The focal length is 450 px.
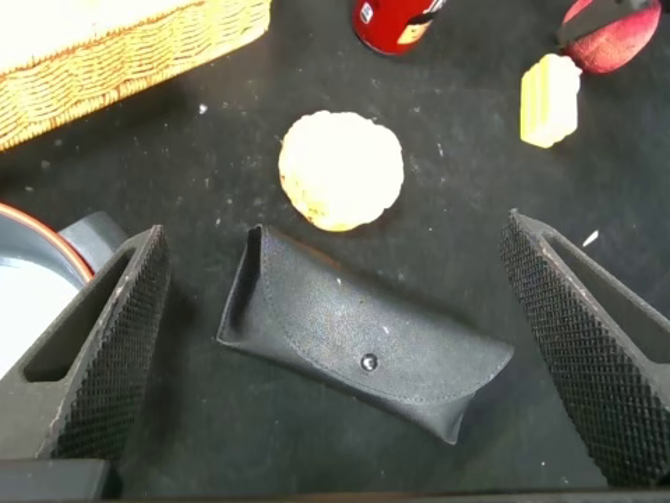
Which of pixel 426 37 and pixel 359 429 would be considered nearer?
pixel 359 429

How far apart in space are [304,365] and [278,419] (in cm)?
3.6

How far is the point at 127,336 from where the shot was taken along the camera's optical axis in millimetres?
87

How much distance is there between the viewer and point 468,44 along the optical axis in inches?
15.42

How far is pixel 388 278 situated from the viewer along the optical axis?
12.04 inches

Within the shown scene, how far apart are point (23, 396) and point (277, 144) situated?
25.5cm

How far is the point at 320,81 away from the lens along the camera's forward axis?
32.8cm

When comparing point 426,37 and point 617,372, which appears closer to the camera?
point 617,372

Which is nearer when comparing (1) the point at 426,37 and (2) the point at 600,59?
(1) the point at 426,37

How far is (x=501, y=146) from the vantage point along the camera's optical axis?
0.37 m

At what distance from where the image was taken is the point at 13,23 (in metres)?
0.23

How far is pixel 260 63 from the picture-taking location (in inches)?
12.39

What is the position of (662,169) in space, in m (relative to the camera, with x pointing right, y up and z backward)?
(0.297, 0.074, -0.432)

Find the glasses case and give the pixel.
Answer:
(358, 348)

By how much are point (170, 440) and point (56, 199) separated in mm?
151

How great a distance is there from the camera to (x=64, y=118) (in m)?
0.25

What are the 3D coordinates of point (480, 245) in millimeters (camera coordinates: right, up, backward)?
(106, 5, -339)

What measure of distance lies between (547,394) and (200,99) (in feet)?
1.02
